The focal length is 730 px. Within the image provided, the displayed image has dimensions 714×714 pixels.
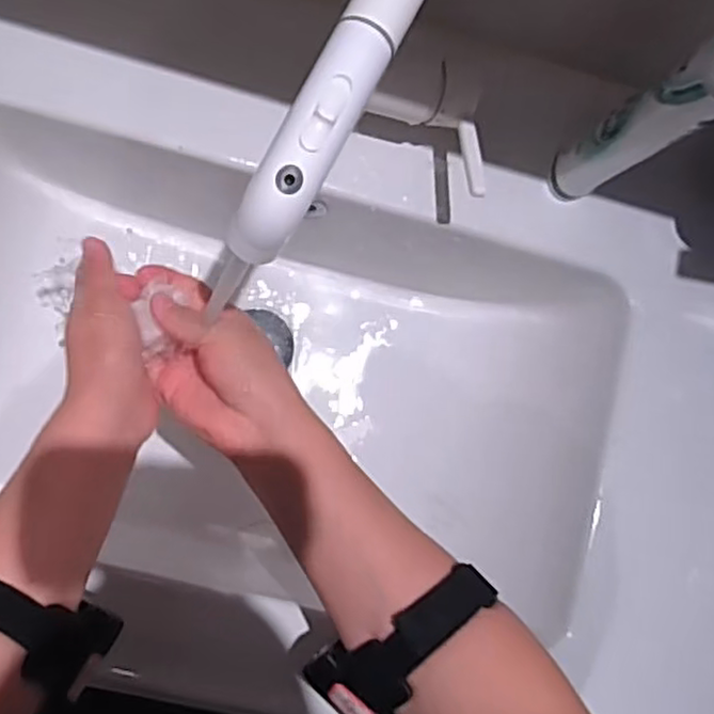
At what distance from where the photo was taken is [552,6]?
549mm

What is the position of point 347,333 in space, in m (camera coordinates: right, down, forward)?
(-0.018, -0.018, 0.667)

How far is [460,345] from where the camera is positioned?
0.649 meters

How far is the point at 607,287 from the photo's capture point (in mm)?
588

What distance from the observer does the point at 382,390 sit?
0.665 m

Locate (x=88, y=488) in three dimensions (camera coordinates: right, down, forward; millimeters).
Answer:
(-144, 70, 359)

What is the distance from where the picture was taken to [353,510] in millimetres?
394

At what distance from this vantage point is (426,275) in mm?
650

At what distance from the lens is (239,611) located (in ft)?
1.568

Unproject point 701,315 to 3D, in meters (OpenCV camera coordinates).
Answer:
(0.251, -0.027, 0.605)

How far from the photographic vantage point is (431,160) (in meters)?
0.552

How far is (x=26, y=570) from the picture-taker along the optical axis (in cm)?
31.4

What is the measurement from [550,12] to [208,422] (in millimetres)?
376
